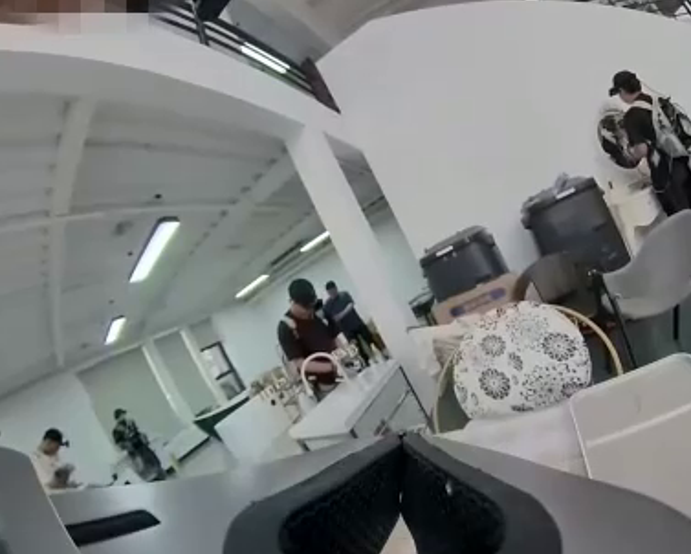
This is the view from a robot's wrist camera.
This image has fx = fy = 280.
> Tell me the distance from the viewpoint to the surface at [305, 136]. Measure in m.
2.039
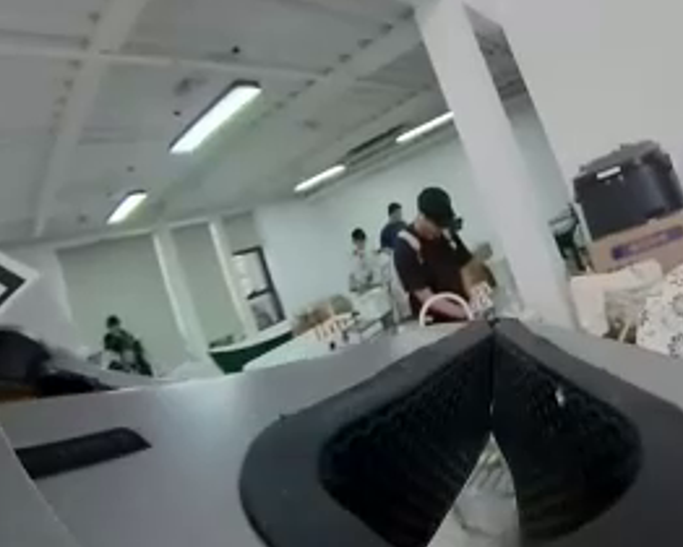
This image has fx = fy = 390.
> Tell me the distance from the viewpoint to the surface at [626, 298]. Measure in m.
1.078
